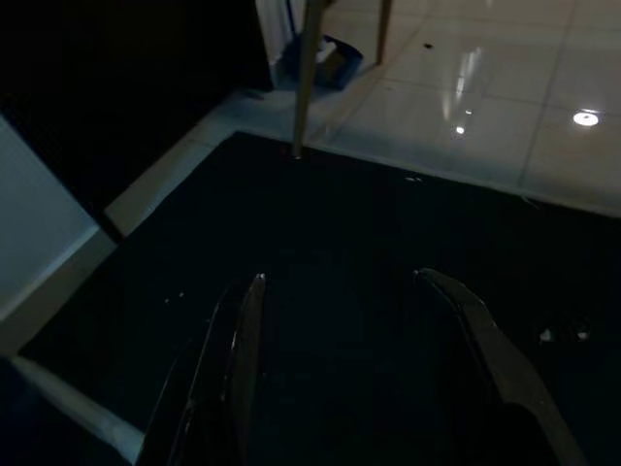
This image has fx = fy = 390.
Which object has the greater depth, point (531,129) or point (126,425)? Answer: point (531,129)
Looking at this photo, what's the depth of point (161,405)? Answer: approx. 6.7 cm
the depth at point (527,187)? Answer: approx. 103.1 cm
